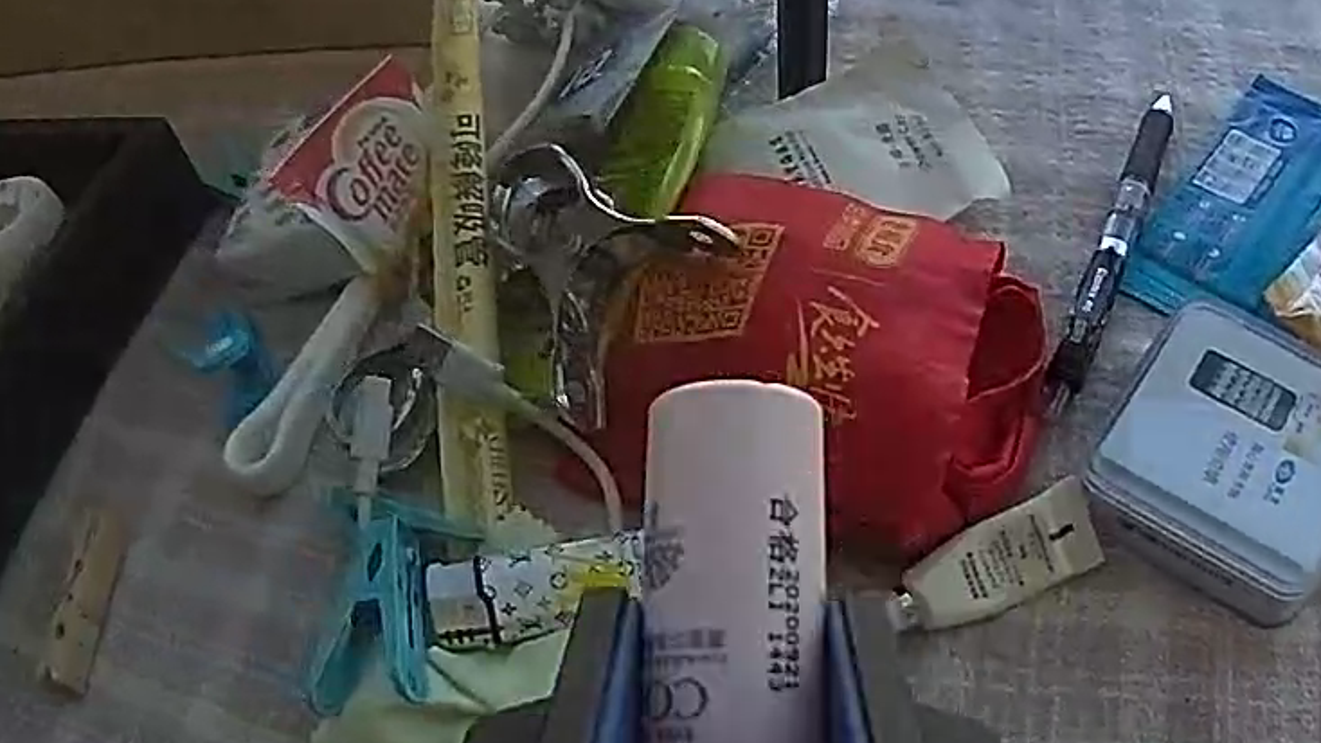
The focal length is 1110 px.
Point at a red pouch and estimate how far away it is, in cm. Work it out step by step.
Position in the image: (834, 339)
Edge pixels: (621, 311), (1042, 424)
Size in the image = sqrt((1042 - 621)^2 + (424 - 311)^2) = 436 px
Actual size ≈ 11.4 cm
Distance from the camera = focal length * actual size / size in the image = 1110 * 11.4 / 436 = 29.0 cm
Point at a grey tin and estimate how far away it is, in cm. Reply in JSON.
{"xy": [1233, 465], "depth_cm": 25.0}
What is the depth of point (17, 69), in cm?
50.9
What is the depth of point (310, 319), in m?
0.36
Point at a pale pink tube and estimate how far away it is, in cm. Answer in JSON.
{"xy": [727, 499], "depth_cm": 11.6}
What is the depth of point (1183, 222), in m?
0.33
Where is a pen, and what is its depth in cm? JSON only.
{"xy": [1116, 250], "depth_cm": 31.2}
